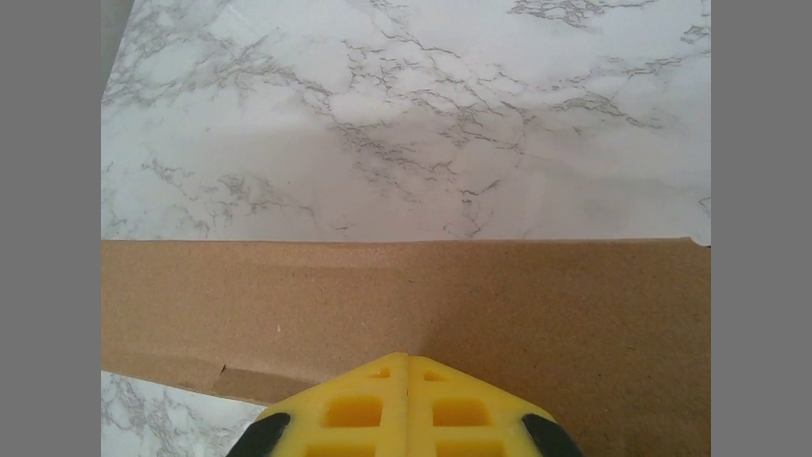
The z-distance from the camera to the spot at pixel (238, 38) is 416 mm.
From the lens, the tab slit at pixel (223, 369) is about 121 mm away.
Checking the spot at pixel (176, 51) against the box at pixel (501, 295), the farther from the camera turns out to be the spot at pixel (176, 51).
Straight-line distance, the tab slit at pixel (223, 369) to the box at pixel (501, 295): 93 mm.
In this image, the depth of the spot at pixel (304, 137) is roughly 346 mm.
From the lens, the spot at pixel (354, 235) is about 302 mm away.
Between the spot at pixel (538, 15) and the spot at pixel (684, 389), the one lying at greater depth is the spot at pixel (538, 15).
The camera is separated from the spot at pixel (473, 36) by 293 mm.
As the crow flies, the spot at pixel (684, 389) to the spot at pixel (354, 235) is 248 mm.
